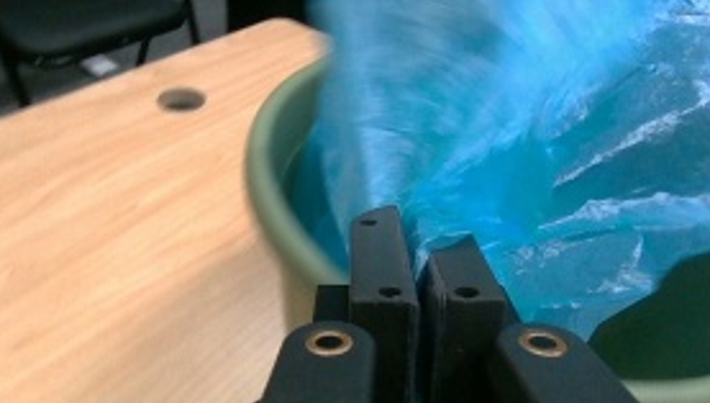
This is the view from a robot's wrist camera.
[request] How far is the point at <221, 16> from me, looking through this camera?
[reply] 210.1cm
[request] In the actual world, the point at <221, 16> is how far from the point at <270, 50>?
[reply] 152.8cm
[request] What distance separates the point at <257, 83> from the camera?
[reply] 64.1cm
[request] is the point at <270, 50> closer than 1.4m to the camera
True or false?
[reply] true
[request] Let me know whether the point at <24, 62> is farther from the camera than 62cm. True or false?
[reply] true
